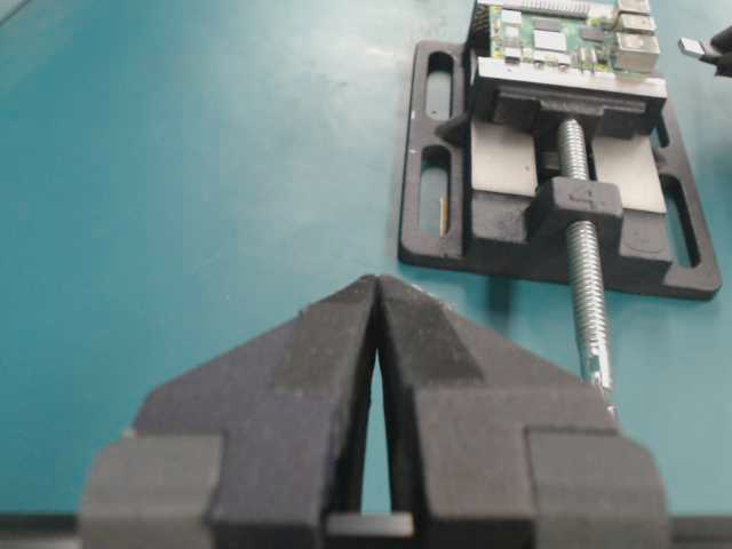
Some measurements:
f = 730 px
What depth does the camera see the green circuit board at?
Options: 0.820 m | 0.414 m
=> 0.414 m
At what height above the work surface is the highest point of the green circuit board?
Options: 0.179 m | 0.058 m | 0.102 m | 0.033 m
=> 0.058 m
